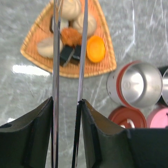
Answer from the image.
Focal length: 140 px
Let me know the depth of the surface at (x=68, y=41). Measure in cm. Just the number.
31.0
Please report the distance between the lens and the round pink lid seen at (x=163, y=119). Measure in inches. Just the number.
16.4
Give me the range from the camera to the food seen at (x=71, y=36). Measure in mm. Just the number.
309
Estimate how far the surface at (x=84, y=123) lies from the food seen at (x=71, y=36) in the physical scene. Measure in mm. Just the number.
245
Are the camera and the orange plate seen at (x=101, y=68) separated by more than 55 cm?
no
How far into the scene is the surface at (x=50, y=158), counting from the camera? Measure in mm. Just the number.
348
